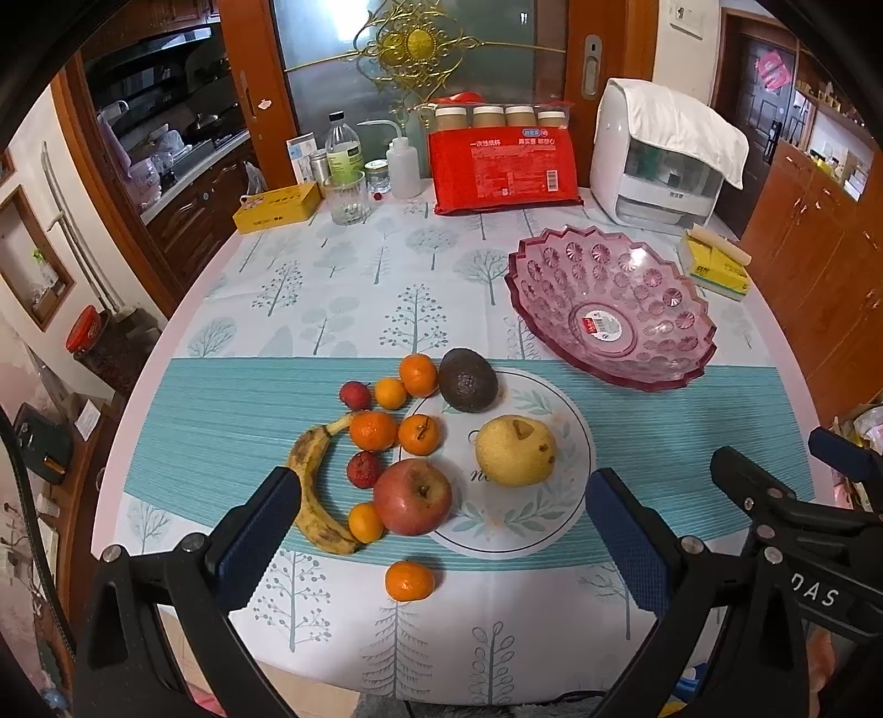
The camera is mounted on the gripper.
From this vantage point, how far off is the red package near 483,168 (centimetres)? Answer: 50.3 cm.
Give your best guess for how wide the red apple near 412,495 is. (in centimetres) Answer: 6.3 cm.
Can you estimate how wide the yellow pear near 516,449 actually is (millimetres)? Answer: 69 mm.
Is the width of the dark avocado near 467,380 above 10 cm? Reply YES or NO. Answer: NO.
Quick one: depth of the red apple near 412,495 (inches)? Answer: 9.9 in.
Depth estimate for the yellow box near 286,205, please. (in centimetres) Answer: 57.6 cm.
